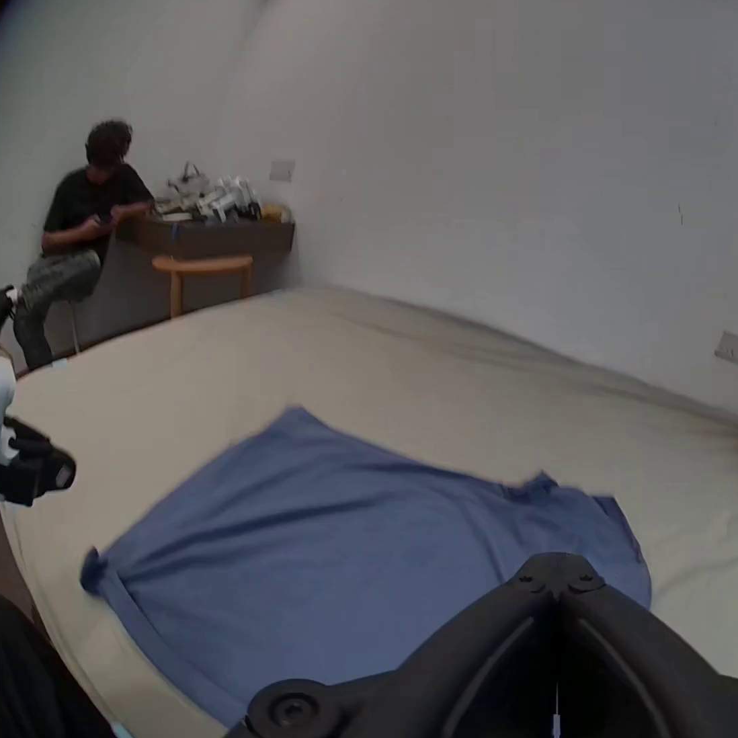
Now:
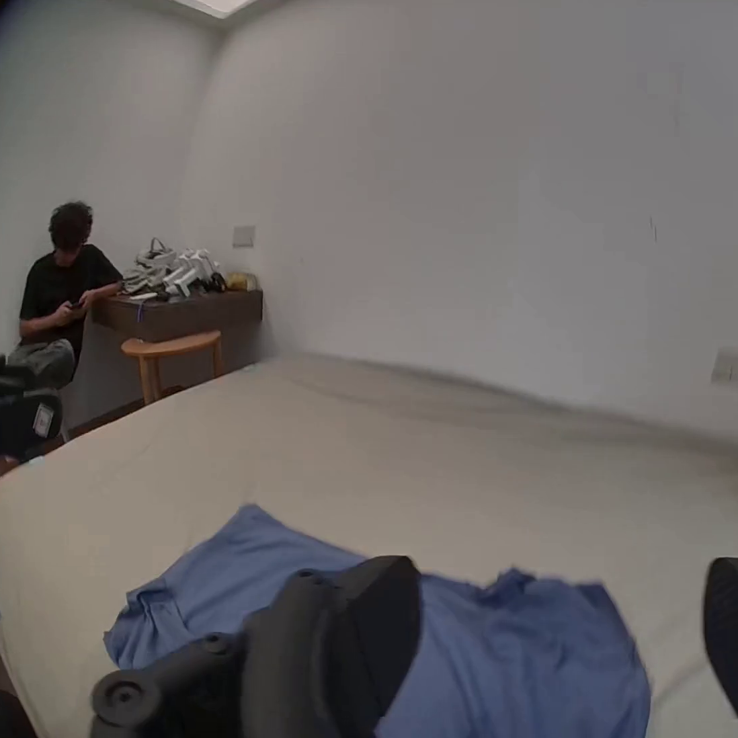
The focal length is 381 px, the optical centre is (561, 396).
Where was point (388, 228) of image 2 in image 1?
[431, 176]
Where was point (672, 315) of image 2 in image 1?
[685, 291]
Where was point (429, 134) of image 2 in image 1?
[482, 95]
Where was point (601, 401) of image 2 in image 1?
[610, 361]
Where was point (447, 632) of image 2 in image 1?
[481, 519]
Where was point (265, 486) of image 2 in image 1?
[307, 395]
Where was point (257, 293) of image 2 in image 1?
[290, 225]
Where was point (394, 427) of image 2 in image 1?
[425, 357]
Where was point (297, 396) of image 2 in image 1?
[330, 322]
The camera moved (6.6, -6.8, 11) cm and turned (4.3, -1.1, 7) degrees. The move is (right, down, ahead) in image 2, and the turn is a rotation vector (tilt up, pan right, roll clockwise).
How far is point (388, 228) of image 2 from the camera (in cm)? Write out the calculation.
In image 1: (431, 176)
Lens distortion: too large to triangulate
Estimated depth ≈ 124.0 cm
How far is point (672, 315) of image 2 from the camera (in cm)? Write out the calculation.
In image 1: (685, 291)
Lens distortion: too large to triangulate
Estimated depth ≈ 124.2 cm
